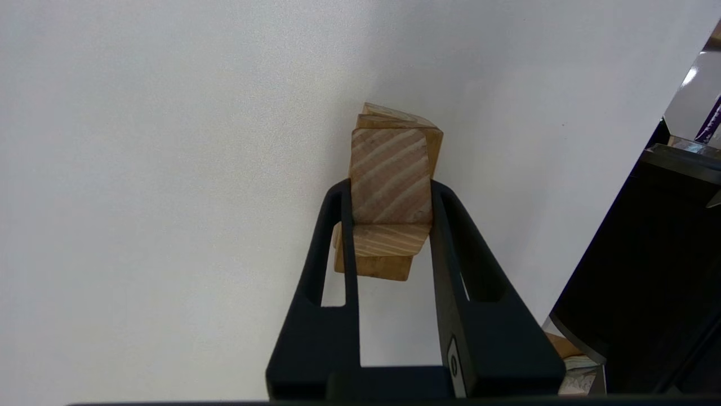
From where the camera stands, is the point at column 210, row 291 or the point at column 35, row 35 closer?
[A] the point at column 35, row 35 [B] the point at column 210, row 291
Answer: A
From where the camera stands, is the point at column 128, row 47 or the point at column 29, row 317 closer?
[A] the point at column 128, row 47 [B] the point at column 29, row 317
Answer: A
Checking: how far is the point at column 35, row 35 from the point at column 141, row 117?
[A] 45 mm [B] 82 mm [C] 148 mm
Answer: A
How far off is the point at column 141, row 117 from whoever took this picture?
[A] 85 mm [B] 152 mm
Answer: B
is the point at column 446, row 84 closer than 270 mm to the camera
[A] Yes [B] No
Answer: A
